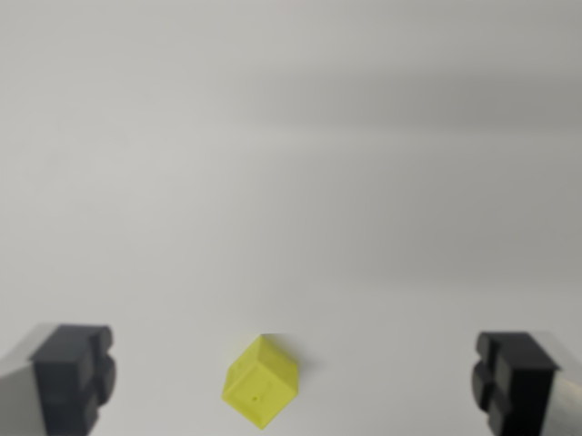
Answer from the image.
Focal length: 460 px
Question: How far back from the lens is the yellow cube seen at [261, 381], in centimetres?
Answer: Close to 45.1 centimetres.

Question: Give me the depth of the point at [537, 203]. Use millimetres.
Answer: I'd estimate 471 millimetres.

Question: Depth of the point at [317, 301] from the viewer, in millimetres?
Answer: That's 490 millimetres.

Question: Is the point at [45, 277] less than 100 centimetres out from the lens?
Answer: yes

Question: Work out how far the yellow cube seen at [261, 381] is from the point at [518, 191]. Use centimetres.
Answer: Looks like 31.9 centimetres.

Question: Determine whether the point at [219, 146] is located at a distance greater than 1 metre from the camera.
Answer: no

